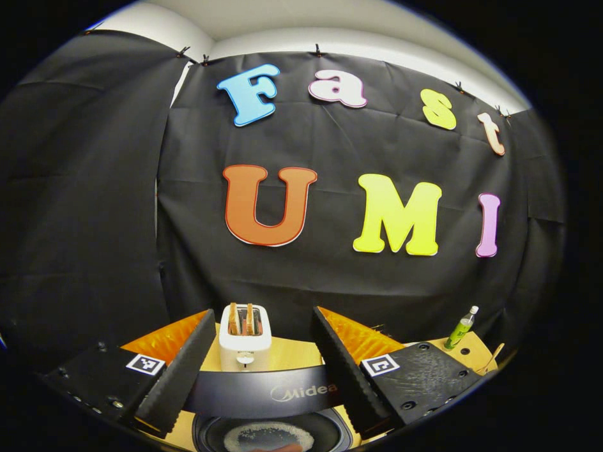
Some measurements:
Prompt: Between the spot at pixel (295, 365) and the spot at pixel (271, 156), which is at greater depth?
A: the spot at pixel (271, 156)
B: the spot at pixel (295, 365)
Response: A

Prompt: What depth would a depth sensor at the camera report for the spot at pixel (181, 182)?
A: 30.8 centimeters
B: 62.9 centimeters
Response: B

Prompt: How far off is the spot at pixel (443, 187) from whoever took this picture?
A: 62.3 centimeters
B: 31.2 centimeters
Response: A

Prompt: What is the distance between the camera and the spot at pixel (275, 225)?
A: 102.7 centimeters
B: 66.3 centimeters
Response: B

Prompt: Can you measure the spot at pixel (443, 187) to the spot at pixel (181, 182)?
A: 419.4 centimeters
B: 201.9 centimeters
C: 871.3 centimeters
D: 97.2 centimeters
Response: D

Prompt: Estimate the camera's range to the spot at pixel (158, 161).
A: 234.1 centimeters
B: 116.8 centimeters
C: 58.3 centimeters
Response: C

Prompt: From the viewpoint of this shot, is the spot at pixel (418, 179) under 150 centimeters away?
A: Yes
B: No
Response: A

